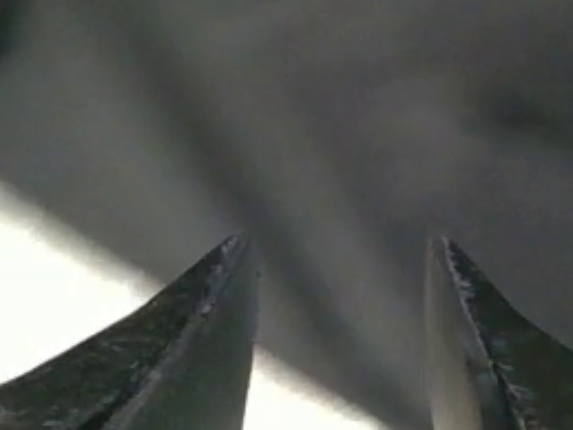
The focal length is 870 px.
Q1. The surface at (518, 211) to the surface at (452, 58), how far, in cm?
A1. 4.4

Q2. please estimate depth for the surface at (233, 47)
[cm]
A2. 21.8

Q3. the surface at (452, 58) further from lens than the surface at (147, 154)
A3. no

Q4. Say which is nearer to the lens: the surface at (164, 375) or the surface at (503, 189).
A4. surface at (164, 375)

